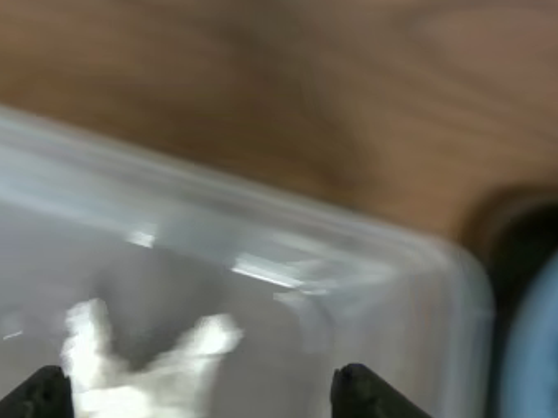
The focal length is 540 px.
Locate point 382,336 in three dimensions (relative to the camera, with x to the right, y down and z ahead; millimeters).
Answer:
(50, 63, 276)

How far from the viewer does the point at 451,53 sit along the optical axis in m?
0.33

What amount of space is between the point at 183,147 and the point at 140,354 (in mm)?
107

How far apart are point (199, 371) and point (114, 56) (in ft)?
0.56

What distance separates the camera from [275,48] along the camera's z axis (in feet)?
1.00

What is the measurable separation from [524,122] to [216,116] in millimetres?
176

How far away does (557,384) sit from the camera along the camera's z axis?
0.944ft

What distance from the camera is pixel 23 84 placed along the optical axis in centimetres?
26.7

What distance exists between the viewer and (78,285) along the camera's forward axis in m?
0.25

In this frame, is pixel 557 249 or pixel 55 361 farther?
pixel 557 249

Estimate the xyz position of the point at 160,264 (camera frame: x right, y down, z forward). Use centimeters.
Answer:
(-5.9, 2.7, 25.8)

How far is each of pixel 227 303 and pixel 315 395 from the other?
6.0cm

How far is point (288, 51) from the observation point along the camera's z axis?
0.31 m

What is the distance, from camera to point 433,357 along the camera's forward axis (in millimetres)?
279

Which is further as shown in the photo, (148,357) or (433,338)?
(433,338)

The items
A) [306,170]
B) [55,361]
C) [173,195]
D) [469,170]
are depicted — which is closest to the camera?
[55,361]

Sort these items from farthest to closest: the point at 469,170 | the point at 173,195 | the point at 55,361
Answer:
the point at 469,170 > the point at 173,195 > the point at 55,361

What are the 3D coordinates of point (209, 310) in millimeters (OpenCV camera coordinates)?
(-34, 49, 258)

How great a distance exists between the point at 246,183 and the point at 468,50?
159 millimetres

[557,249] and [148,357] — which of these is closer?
[148,357]

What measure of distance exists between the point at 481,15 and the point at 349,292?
7.46 inches

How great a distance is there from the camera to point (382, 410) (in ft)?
0.26

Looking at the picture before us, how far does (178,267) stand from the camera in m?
0.26
